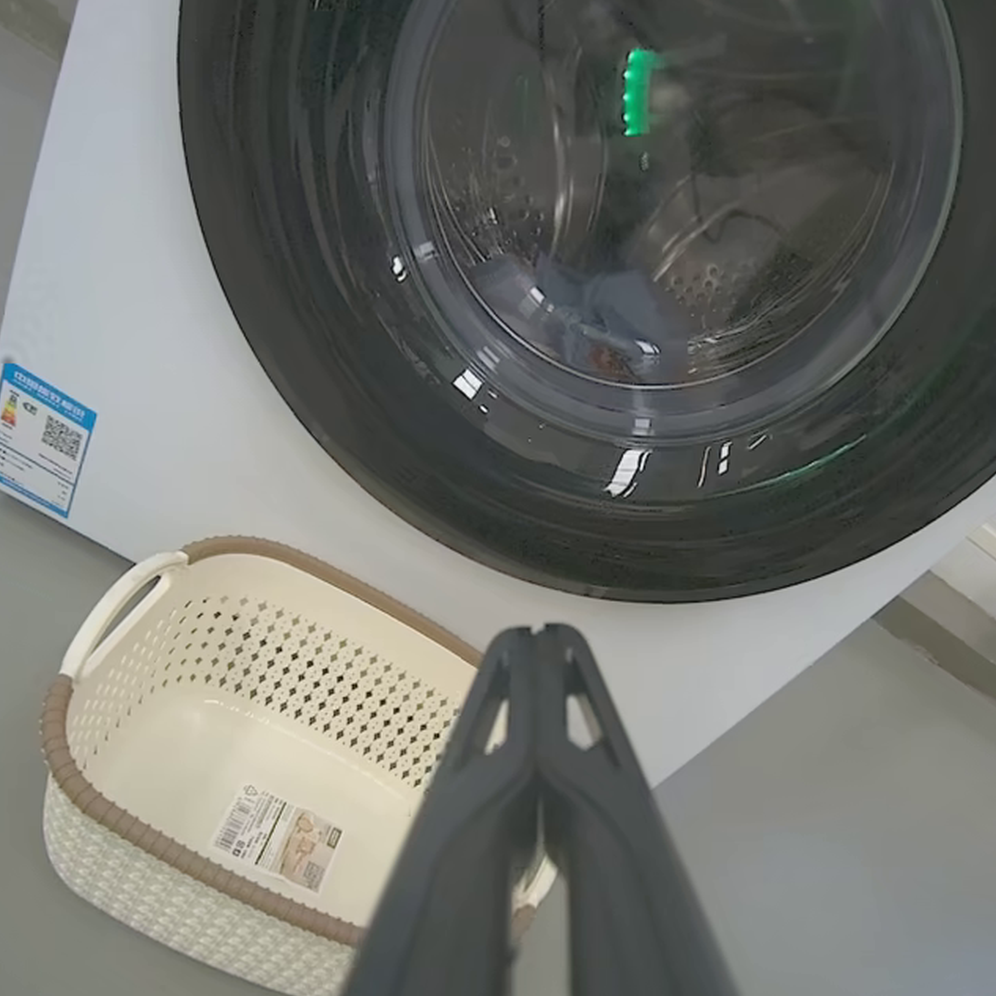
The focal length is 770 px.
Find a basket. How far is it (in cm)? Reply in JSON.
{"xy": [257, 694], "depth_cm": 55.2}
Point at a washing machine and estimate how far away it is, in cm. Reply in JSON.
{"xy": [586, 285], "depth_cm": 45.0}
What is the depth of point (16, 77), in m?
0.906
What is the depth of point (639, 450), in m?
0.462
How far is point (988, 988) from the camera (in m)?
0.840
